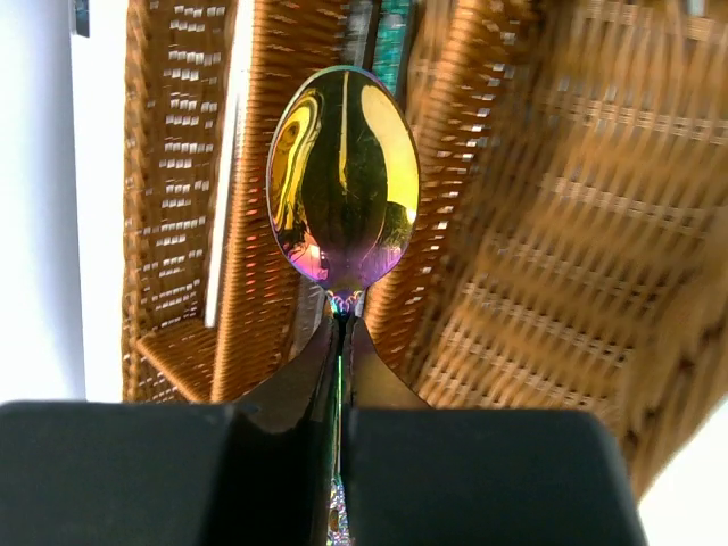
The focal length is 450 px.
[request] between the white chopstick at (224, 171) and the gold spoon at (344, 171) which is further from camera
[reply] the white chopstick
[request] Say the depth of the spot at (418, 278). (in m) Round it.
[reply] 0.19m
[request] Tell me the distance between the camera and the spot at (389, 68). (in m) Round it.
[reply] 0.20m
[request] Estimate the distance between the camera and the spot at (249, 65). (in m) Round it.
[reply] 0.18m
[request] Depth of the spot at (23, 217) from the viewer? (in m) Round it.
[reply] 0.45m
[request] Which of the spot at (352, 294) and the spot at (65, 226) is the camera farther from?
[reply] the spot at (65, 226)
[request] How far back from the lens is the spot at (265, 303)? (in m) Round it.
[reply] 0.26m
